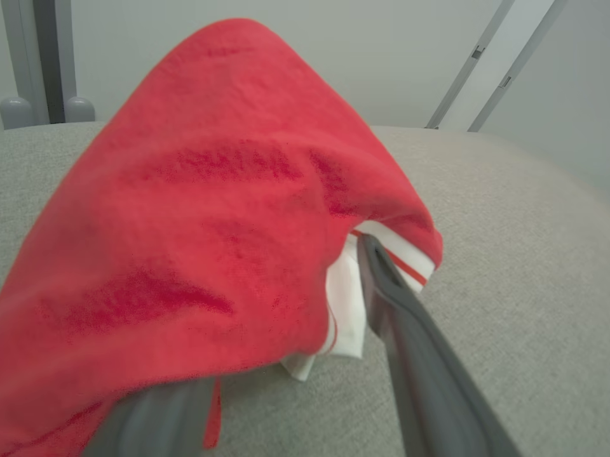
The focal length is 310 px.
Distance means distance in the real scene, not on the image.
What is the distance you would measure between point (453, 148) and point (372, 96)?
1.601 feet

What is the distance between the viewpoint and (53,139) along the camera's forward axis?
0.216 m

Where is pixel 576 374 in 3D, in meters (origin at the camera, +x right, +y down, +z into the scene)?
(0.159, 0.086, 0.174)

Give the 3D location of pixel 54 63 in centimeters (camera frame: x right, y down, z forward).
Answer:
(-35.6, -23.5, 42.5)

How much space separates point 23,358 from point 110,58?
0.537m

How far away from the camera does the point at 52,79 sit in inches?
17.20

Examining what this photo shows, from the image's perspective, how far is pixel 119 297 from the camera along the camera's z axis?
68 mm

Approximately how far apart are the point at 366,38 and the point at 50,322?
801 mm

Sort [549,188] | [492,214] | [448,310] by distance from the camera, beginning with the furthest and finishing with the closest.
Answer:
[549,188] → [492,214] → [448,310]

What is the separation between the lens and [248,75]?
0.099 metres

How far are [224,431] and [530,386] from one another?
155 mm

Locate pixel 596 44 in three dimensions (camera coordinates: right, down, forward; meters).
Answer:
(0.767, -0.487, 0.765)

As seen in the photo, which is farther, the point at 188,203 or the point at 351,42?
the point at 351,42

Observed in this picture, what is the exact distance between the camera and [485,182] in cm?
35.5

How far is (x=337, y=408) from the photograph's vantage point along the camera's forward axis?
0.124 meters

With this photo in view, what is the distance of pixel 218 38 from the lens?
107mm

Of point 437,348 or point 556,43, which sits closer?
point 437,348

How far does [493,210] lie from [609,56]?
2.798 ft

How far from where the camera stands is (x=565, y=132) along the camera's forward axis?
856 millimetres

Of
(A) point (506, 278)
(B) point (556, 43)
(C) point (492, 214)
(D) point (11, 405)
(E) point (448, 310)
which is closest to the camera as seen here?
(D) point (11, 405)

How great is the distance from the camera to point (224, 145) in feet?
0.269

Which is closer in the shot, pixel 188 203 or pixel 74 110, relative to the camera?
pixel 188 203
